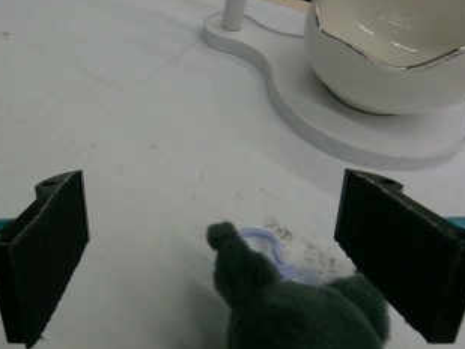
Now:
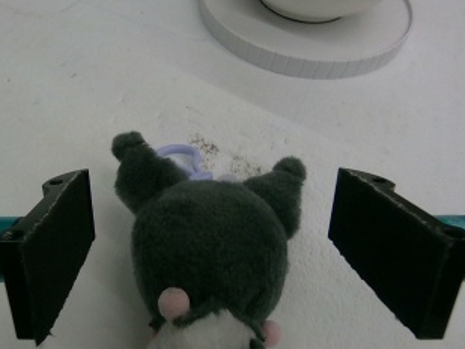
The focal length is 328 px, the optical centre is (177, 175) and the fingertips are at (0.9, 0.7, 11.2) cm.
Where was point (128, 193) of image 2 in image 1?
[229, 288]
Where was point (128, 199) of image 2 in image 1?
[229, 294]
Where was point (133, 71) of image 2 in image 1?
[208, 147]
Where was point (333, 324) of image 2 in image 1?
out of view
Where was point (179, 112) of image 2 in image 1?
[253, 193]
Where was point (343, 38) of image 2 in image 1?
[409, 134]
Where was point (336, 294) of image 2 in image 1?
out of view
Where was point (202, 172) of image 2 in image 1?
[285, 264]
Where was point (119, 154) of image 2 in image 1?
[216, 244]
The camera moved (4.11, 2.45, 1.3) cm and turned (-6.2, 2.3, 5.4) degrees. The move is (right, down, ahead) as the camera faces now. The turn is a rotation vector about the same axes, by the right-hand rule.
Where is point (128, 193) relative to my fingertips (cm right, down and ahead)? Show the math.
In image 1: (229, 288)
Lens distortion: small
With the camera's turn undone = (229, 288) rotated by (6.2, -2.3, -5.4) degrees = (223, 245)
Parallax in x = 223 - 128 = 95 px
Pixels from centre = 223 - 177 = 46 px
Depth = (focal length * move right - pixels from centre * move ahead) / parallax = (328 * 4.11 - 46 * 1.3) / 95 = (1348.08 - 59.8) / 95 = 1288.28 / 95 = 13.6 cm
Right of the camera = (x - centre x) * depth / focal length = (128 - 177) * 13.6 / 328 = -2.0 cm
Down from the camera = (y - centre y) * depth / focal length = (193 - 175) * 13.6 / 328 = 0.7 cm
From the fingertips = (right, down, depth) - fingertips = (-2.0, 0.7, 13.6) - (0.9, 0.7, 11.2) = (-2.9, 0.0, 2.4) cm
Between the fingers? no
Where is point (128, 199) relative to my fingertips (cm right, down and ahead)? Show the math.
In image 1: (229, 294)
Lens distortion: small
With the camera's turn undone = (229, 294) rotated by (6.2, -2.3, -5.4) degrees = (223, 250)
Parallax in x = 223 - 128 = 95 px
Pixels from centre = 223 - 177 = 46 px
Depth = (focal length * move right - pixels from centre * move ahead) / parallax = (328 * 4.11 - 46 * 1.3) / 95 = (1348.08 - 59.8) / 95 = 1288.28 / 95 = 13.6 cm
Right of the camera = (x - centre x) * depth / focal length = (128 - 177) * 13.6 / 328 = -2.0 cm
Down from the camera = (y - centre y) * depth / focal length = (199 - 175) * 13.6 / 328 = 1.0 cm
From the fingertips = (right, down, depth) - fingertips = (-2.0, 1.0, 13.6) - (0.9, 0.7, 11.2) = (-2.9, 0.3, 2.4) cm
Between the fingers? no
